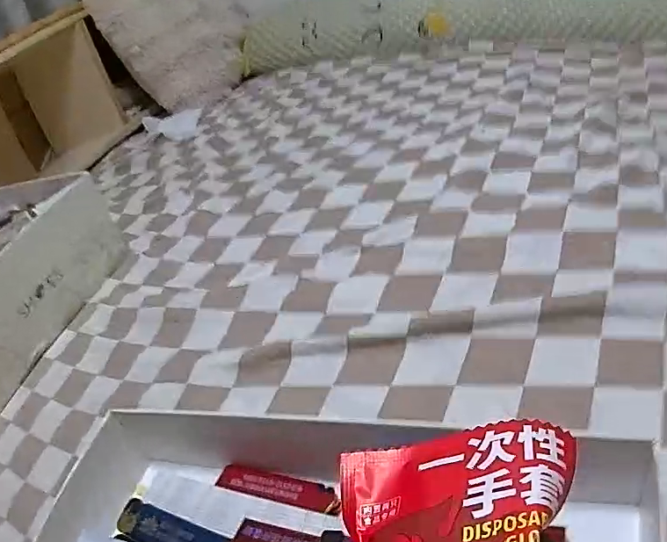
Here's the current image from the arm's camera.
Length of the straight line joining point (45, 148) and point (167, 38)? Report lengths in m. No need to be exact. It's about 0.40 m.
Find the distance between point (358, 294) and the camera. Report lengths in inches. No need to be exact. It's roughly 15 in from the lens.
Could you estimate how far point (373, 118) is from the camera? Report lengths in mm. Its depth is about 689 mm.
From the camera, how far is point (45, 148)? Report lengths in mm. 1073 mm.
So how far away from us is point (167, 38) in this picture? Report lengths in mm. It's about 890 mm away.
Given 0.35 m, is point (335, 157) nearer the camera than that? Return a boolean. False
